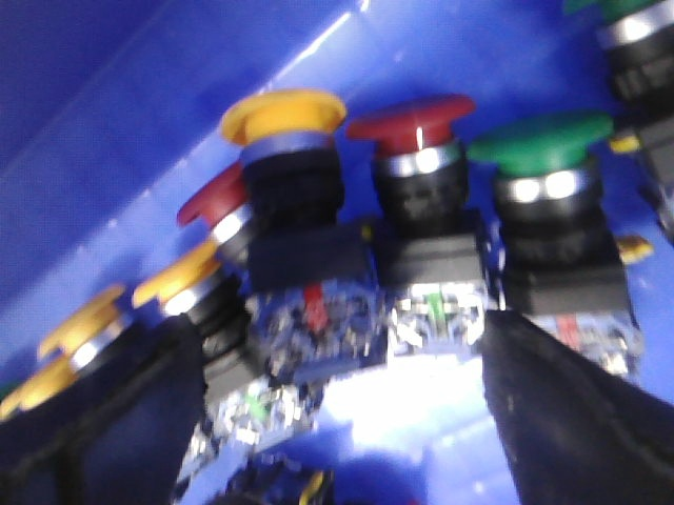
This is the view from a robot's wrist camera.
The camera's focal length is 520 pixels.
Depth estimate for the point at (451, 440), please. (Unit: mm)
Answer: roughly 191 mm
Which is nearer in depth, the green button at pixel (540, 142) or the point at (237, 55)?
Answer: the green button at pixel (540, 142)
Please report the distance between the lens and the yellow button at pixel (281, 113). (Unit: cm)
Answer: roughly 15.7 cm
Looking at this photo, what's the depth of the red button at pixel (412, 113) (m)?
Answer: roughly 0.144 m
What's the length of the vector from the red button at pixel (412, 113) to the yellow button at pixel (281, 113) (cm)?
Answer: roughly 4.0 cm
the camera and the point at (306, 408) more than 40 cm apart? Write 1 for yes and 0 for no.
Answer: 0
